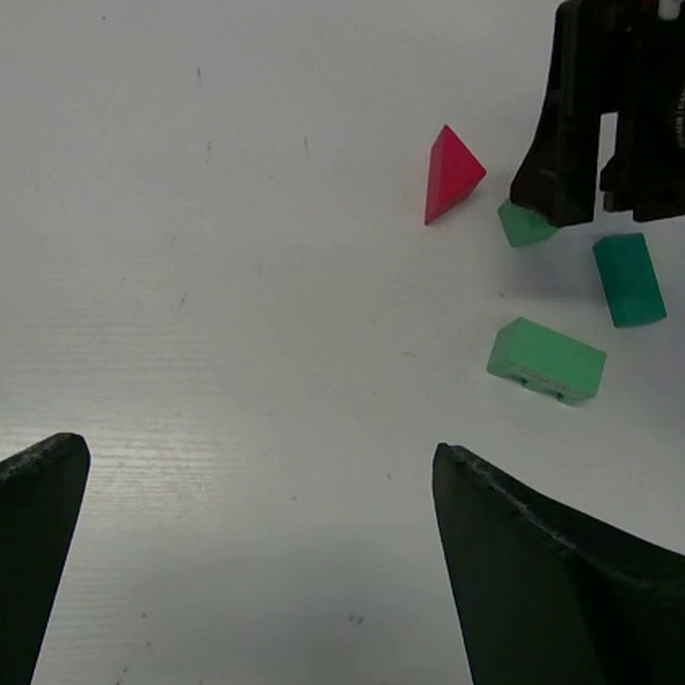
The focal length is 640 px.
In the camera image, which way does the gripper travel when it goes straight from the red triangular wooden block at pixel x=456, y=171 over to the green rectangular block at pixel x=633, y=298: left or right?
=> right
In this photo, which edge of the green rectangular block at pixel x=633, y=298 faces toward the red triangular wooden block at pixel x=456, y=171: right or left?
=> left
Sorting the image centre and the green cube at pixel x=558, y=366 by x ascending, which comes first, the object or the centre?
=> the centre
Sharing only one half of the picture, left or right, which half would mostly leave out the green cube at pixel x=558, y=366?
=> left
